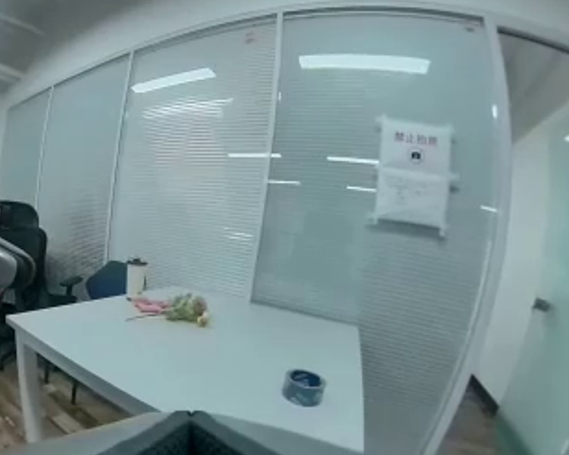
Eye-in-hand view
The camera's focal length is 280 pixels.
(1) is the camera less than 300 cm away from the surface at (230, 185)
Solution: yes
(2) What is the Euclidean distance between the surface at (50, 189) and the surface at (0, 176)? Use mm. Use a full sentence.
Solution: The 3D distance between the surface at (50, 189) and the surface at (0, 176) comes to 1250 mm.
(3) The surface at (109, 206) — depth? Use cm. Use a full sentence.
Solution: In camera coordinates, the surface at (109, 206) has a depth of 168.4 cm.
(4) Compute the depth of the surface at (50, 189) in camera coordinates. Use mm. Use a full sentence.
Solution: The surface at (50, 189) is at a depth of 1885 mm.
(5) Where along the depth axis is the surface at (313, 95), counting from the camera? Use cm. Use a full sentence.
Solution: The range from the camera to the surface at (313, 95) is 143.8 cm.
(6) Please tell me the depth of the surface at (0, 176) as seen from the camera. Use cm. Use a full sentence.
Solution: The surface at (0, 176) sits 216.7 cm from the camera.
